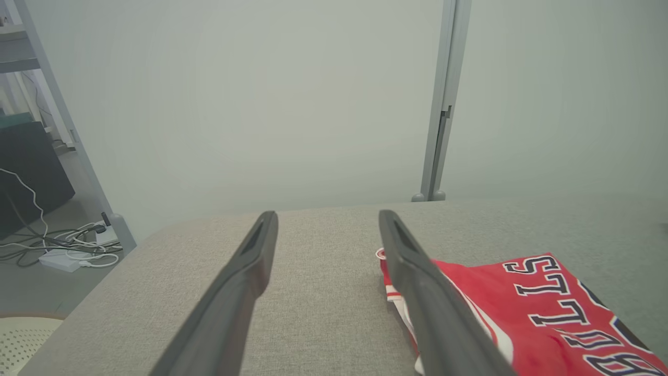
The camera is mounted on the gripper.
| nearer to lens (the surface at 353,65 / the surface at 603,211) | The surface at 603,211. |
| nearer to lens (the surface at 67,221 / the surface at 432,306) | The surface at 432,306. |
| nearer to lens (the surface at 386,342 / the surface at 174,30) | The surface at 386,342. |
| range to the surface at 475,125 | 73 centimeters. |
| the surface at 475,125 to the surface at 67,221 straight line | 203 centimeters. |
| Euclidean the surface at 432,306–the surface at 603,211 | 61 centimeters. |
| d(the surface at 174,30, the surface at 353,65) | 43 centimeters. |
